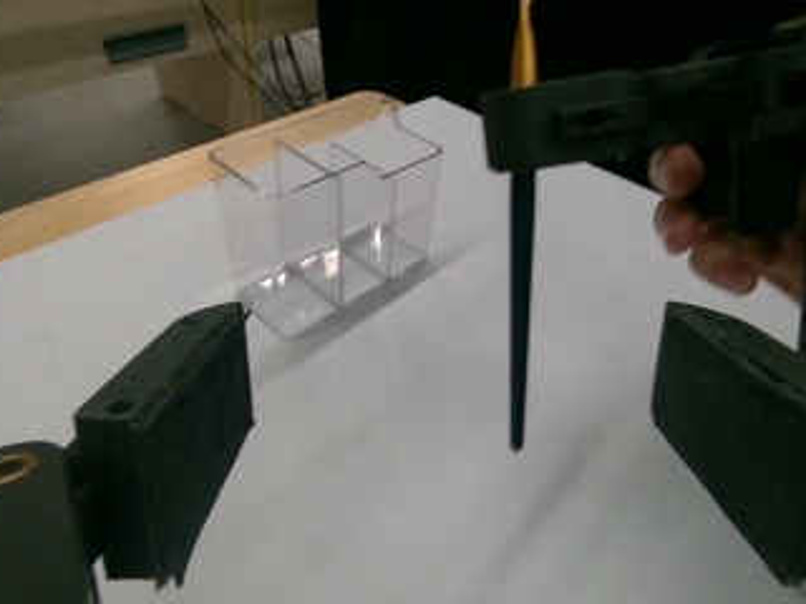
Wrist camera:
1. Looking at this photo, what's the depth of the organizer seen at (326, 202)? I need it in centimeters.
28.6 centimeters
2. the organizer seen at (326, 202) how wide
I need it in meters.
0.133 meters
